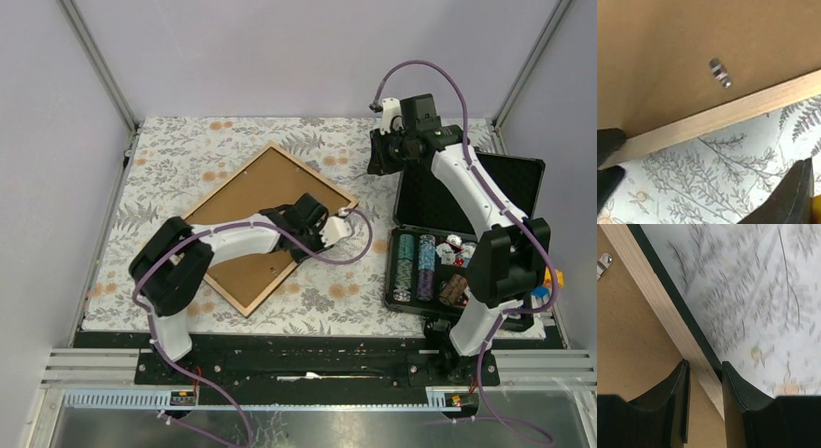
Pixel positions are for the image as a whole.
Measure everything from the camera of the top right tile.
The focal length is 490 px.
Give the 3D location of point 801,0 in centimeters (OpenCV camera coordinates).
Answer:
(6.0, -7.4, 31.7)

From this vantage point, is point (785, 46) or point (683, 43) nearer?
point (785, 46)

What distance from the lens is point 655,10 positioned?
1.199 ft

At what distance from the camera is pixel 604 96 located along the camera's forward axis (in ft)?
1.285

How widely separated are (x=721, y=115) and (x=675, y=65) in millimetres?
48

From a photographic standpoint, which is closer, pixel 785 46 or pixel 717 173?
pixel 785 46

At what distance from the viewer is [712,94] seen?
356 mm

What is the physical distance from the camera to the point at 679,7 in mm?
357

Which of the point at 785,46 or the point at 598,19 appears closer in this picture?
the point at 785,46

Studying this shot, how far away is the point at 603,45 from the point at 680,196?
0.409 ft

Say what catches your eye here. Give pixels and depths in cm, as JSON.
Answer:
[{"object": "clip", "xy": [720, 70], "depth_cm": 35.2}]

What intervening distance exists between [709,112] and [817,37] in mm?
95

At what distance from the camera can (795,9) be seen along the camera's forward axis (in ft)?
1.049

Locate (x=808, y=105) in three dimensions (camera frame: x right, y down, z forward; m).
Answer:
(0.068, -0.005, 0.332)

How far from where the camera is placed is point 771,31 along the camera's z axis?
33.0 cm

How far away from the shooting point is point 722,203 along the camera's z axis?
0.372 m

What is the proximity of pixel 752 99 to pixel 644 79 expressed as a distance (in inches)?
3.27

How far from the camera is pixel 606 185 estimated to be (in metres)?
0.364
